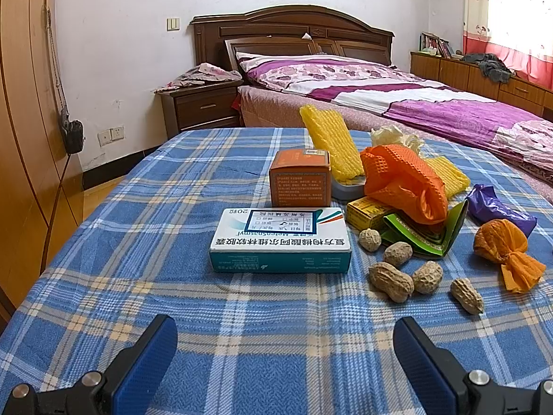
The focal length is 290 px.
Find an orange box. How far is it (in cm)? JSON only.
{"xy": [299, 172], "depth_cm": 20.2}
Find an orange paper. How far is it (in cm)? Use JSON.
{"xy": [401, 180], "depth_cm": 21.3}
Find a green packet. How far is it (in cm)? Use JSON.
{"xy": [432, 242], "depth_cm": 20.5}
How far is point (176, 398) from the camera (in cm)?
11.7
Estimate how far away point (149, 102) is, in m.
1.603
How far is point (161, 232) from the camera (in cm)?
22.6
